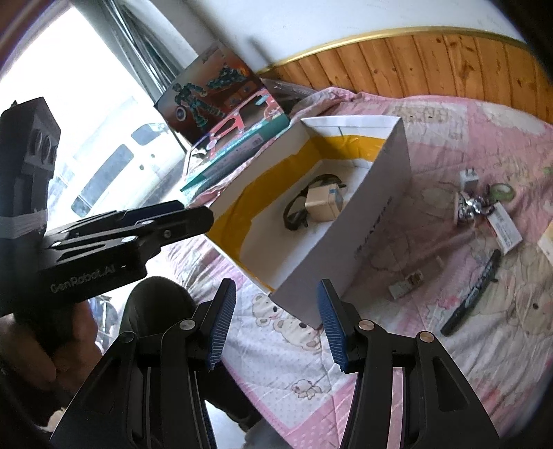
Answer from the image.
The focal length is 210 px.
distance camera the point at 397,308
~0.217 m
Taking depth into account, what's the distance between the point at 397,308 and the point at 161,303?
~0.367 m
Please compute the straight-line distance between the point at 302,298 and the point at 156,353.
~0.167 m
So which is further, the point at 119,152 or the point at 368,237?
the point at 119,152
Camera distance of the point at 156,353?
~0.061 m
